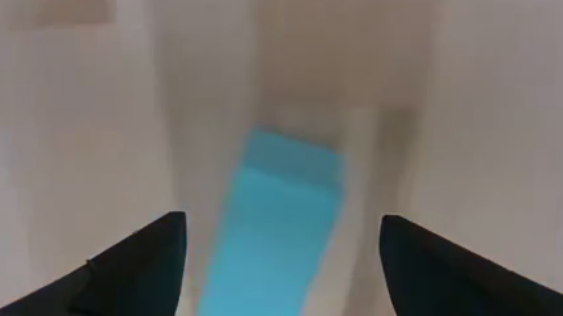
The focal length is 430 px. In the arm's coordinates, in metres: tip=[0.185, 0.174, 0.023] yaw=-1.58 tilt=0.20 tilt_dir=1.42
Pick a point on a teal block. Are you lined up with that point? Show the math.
Teal block: pixel (275, 240)
Where the gripper would land: (290, 211)
Gap right in the image ≈ -0.004 m
Gap up in the image ≈ -0.010 m
Image right, in the arm's axes = (cos(yaw), sin(yaw)) = (cos(-1.58), sin(-1.58)) = (-0.009, -1.000)
Image up, in the arm's axes = (-sin(yaw), cos(yaw)) = (1.000, -0.009)
Move = gap right × image right + gap up × image up = -0.004 × (-0.009, -1.000) + (-0.010) × (1.000, -0.009) = (-0.010, 0.004) m
Target = tip + move = (0.185, 0.174) + (-0.010, 0.004) = (0.175, 0.178) m
Distance to move = √((-0.010)² + 0.004²) = 0.011 m
Lined up (within 0.02 m)? 0.011 < 0.02, so yes
